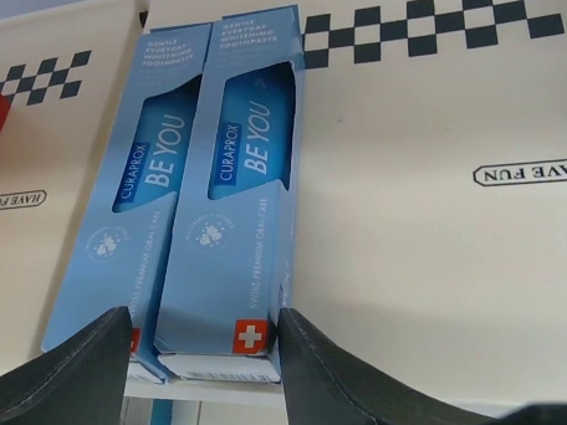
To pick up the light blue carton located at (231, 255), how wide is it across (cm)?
About 4.2cm.

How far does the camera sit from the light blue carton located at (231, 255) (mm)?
About 158mm.

